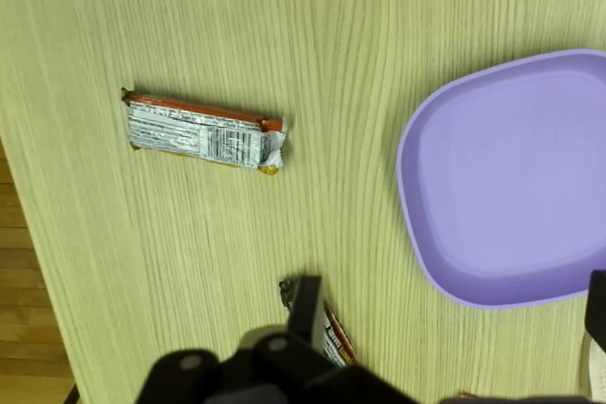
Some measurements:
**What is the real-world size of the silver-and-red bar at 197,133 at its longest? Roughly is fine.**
4 inches

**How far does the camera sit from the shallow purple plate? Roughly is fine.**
15 inches

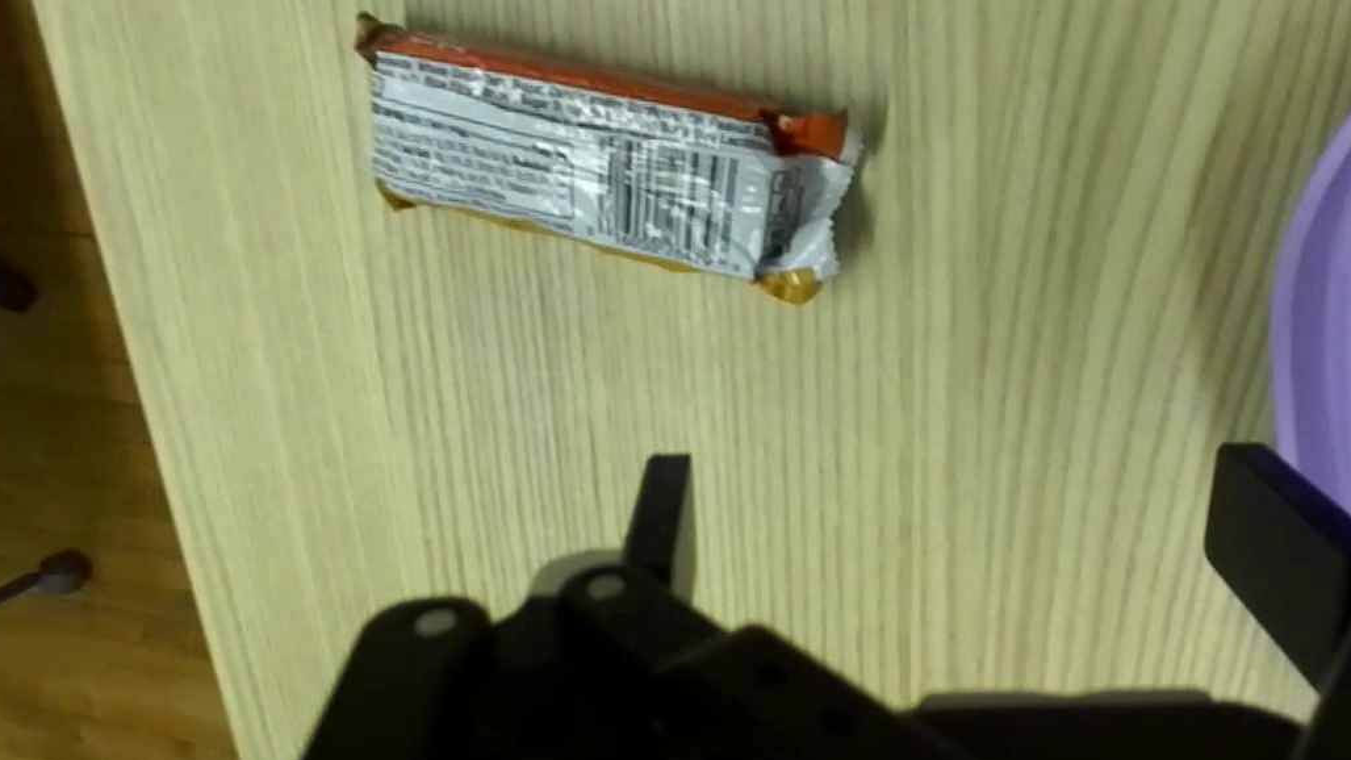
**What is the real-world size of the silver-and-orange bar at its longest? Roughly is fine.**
4 inches

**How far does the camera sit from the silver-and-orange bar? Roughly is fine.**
8 inches

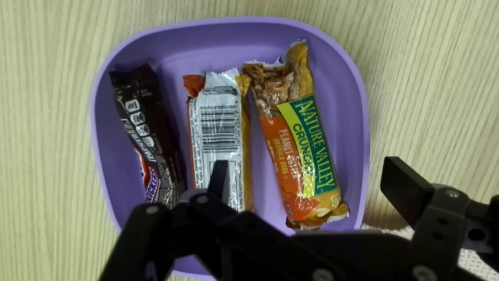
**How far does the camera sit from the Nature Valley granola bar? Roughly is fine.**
7 inches

